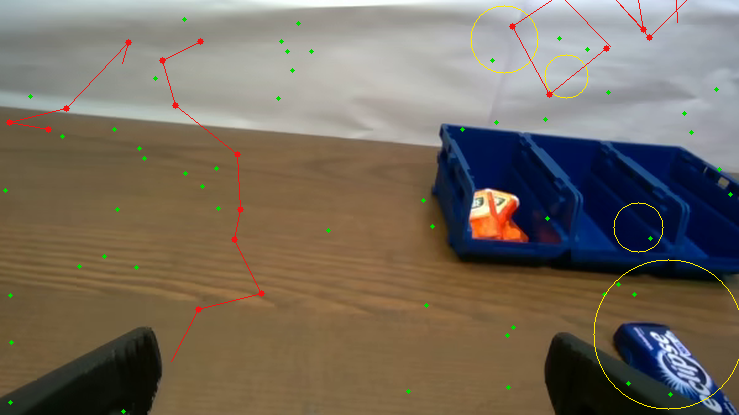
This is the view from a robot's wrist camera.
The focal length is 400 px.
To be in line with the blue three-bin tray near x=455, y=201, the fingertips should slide 9 centimeters right.
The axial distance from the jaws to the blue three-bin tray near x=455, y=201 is 29 centimeters.
